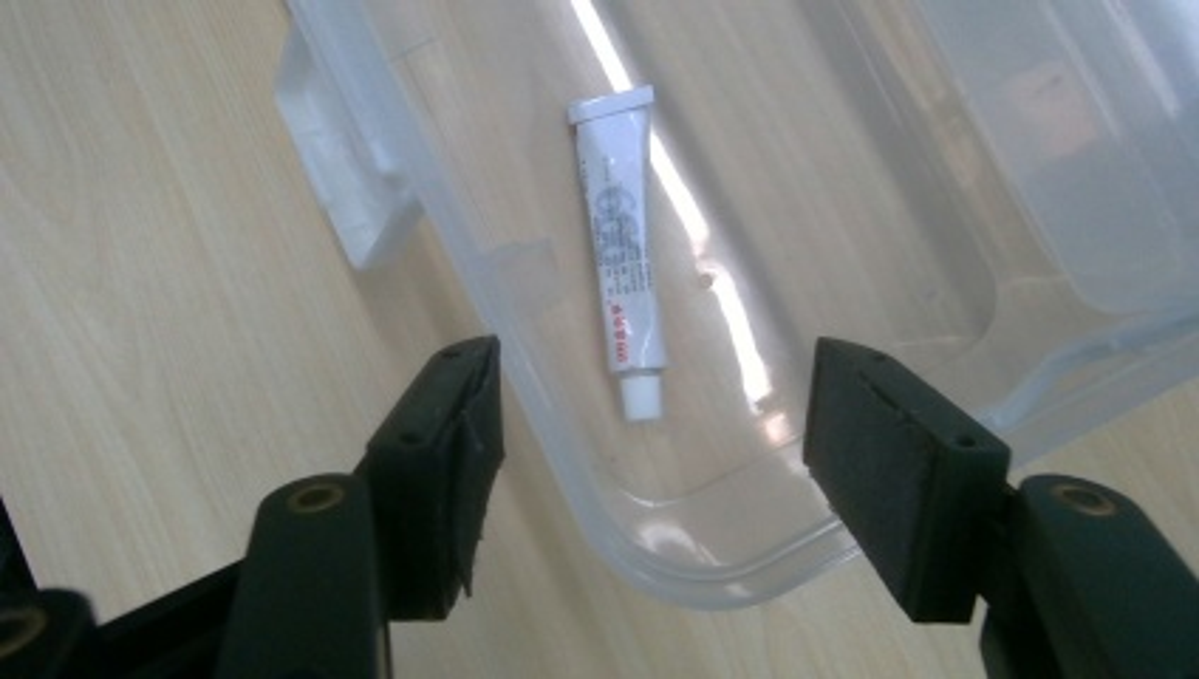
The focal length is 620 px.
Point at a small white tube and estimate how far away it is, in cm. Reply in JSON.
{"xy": [623, 270], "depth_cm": 23.1}
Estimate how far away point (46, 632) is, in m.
0.05
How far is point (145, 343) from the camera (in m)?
0.24
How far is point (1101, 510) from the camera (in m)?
0.06
